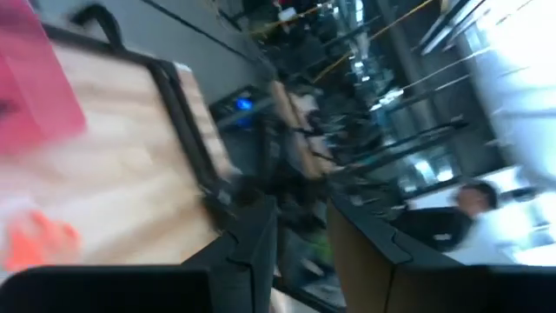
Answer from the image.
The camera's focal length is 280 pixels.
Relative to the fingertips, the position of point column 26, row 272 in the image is lower.
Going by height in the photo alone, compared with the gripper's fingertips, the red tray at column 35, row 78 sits higher.
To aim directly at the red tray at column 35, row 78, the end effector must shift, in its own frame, up.
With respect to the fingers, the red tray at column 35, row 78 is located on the left.
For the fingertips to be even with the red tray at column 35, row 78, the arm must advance 28.2 centimeters.
